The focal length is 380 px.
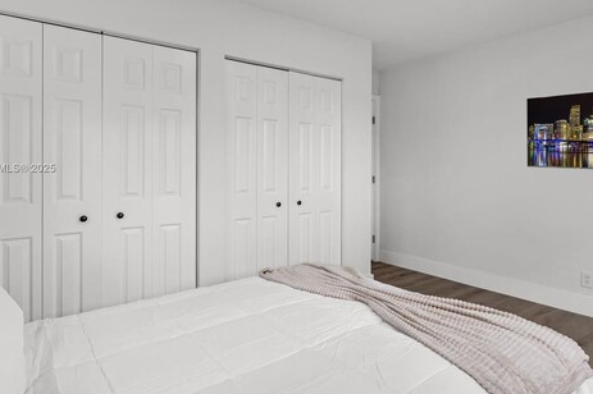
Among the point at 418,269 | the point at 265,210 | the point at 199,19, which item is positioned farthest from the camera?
the point at 418,269

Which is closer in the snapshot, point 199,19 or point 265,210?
point 199,19

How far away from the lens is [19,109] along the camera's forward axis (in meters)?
2.18

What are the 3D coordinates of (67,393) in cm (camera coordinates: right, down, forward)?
(-72, 62, 127)

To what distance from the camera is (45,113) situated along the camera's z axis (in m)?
2.24

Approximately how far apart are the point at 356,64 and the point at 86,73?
238 centimetres

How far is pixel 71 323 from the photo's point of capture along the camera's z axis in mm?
1836

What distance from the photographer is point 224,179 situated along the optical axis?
9.63 feet

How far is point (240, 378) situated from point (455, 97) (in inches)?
153

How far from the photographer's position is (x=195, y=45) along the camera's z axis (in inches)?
106

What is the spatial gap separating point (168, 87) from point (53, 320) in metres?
1.58

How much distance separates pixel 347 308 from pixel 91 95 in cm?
199

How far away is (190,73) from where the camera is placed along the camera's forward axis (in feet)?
8.96

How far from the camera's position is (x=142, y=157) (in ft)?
8.47

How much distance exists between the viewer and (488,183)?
13.2ft

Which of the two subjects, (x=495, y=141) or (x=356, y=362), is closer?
(x=356, y=362)

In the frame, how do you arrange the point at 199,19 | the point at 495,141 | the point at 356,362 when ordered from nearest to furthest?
the point at 356,362 → the point at 199,19 → the point at 495,141

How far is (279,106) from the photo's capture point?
10.6 ft

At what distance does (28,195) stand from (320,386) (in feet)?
6.48

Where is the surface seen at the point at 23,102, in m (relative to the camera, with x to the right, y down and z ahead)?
(-1.56, -0.54, 2.18)

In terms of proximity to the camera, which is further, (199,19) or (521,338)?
(199,19)

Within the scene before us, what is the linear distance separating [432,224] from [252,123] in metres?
2.66

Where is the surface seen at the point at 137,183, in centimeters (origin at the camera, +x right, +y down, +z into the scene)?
(-106, -10, 258)
